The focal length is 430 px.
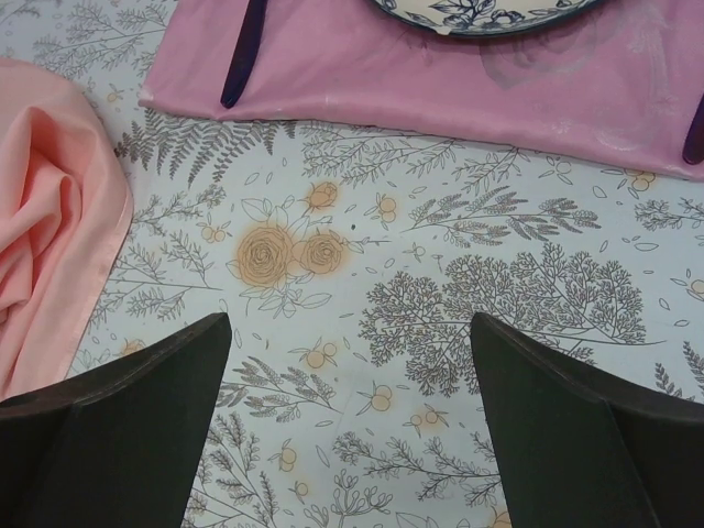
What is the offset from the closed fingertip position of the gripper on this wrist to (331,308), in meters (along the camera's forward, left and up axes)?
(0.123, 0.012, -0.006)

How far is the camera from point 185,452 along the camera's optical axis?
4.38 inches

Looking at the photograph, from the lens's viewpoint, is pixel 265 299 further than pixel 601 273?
Yes

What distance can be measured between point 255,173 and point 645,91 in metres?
0.246

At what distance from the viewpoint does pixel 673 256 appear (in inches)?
9.05

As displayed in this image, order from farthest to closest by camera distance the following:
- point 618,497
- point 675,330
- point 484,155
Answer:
point 484,155 > point 675,330 > point 618,497

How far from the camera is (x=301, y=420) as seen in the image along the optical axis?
0.263 metres

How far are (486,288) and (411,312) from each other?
4.6 cm

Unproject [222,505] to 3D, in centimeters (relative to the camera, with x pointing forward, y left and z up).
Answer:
(26.6, 8.0, -14.7)

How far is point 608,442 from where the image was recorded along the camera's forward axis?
0.069m

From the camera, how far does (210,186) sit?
12.29 inches

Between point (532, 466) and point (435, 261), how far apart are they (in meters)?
0.172

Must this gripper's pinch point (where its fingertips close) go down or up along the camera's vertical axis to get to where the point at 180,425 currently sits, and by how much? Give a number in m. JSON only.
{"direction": "down", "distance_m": 0.020}

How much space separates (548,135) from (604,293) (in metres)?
0.095

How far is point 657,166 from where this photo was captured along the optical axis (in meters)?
0.237

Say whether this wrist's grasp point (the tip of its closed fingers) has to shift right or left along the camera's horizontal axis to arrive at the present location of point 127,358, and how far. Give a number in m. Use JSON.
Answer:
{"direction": "left", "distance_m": 0.052}

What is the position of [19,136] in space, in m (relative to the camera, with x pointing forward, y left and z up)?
(0.297, 0.232, 0.092)

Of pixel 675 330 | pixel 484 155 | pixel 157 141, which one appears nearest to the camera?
pixel 675 330

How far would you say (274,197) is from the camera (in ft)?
0.977

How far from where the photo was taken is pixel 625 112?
244 millimetres

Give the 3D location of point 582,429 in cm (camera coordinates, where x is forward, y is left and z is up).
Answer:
(7.7, -4.1, -2.9)

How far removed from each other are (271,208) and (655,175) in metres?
0.233

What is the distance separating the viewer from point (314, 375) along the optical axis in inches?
10.52

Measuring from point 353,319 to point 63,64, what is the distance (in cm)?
34.8

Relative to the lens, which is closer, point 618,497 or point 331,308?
point 618,497

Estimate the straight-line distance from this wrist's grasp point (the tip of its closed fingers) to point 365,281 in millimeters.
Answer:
122

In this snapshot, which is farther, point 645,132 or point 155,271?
point 155,271
